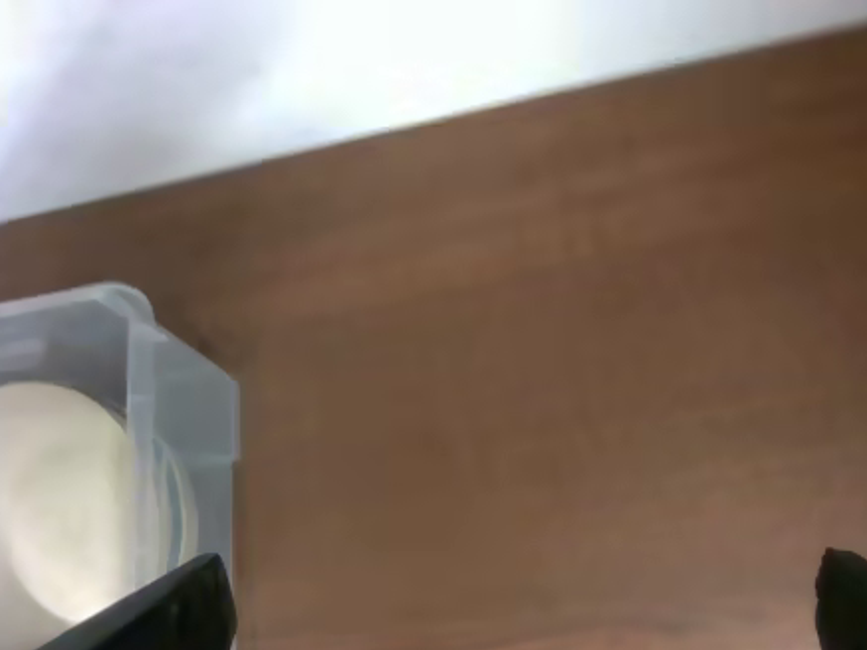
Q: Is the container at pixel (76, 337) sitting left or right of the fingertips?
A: left
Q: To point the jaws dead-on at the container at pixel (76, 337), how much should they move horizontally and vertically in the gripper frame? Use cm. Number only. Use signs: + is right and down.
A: [-28.3, 9.1]
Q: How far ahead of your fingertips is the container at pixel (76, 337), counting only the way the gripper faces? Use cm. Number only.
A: 30.7
